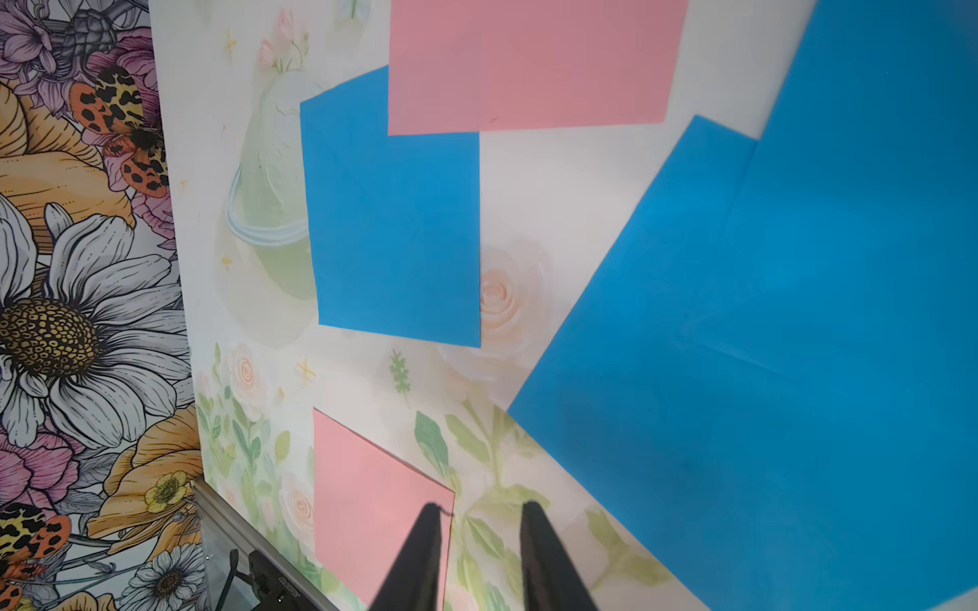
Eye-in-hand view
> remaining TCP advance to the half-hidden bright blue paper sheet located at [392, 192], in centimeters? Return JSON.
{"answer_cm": 21.4}
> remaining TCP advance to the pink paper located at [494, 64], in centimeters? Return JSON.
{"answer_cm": 18.6}
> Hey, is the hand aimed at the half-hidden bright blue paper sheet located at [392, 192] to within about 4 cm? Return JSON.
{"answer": false}
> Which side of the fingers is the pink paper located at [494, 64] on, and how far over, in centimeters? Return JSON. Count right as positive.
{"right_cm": 0.6}
